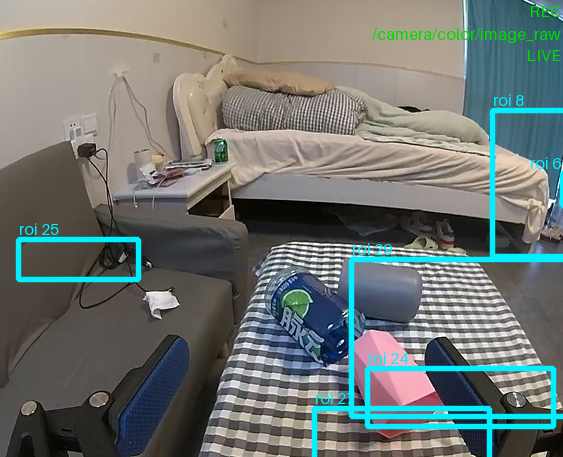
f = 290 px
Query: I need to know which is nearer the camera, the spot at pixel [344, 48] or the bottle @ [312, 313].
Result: The bottle @ [312, 313].
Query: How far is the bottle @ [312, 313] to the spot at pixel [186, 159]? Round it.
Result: About 1.4 m.
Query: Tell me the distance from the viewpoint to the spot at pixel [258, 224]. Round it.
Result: About 1.8 m.
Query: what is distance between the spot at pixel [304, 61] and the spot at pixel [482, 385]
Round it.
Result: About 3.0 m.
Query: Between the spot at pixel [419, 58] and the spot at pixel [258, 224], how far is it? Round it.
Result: About 2.3 m.
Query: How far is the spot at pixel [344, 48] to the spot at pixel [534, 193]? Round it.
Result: About 2.1 m.
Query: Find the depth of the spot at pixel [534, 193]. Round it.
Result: About 1.1 m.
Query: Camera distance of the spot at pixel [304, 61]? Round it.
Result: About 2.5 m.
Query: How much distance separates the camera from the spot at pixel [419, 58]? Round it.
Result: About 2.2 m.
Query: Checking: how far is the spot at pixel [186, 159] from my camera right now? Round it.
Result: About 1.5 m.
